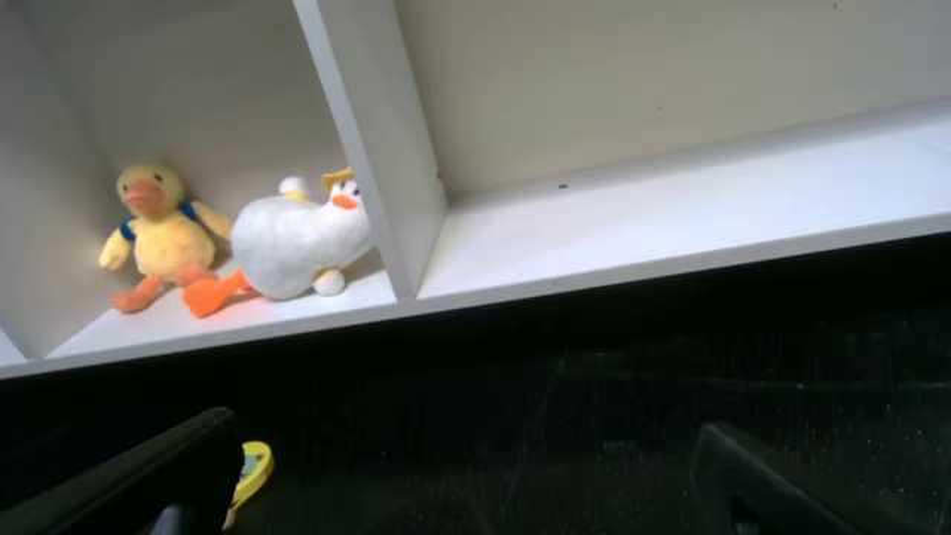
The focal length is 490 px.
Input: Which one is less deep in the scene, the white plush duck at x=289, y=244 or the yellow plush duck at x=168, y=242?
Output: The white plush duck.
